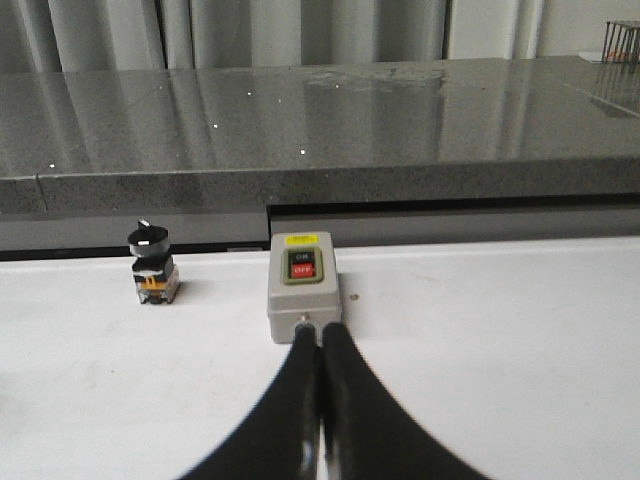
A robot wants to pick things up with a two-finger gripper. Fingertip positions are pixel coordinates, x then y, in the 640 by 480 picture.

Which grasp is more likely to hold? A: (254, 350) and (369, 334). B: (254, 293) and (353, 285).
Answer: B

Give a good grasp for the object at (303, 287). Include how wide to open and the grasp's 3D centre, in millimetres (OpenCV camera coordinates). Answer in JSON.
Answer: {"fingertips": [[258, 290], [347, 286]], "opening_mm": 79, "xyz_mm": [-12, 53, 435]}

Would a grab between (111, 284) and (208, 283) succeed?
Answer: No

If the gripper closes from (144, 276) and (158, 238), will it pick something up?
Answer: Yes

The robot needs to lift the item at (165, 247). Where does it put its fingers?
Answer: [[118, 261], [183, 248]]

